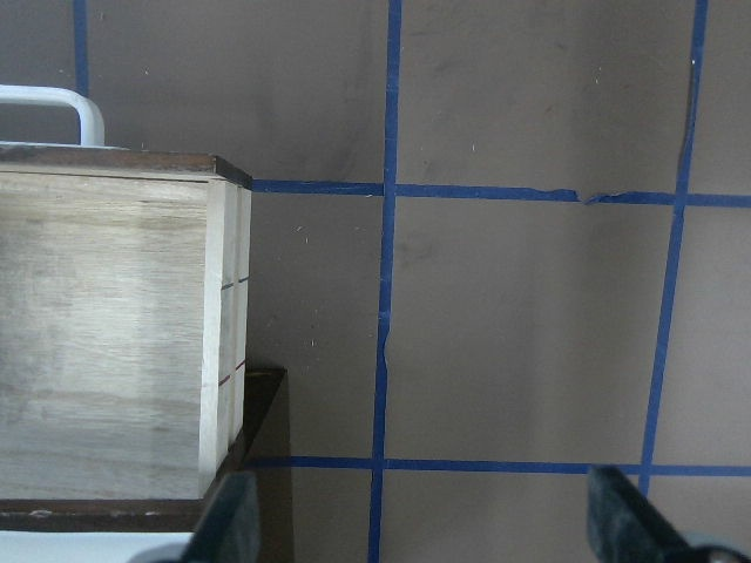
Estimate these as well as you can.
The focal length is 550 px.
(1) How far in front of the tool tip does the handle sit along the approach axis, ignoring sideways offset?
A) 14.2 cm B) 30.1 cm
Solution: A)
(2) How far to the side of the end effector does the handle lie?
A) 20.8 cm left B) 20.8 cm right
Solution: A)
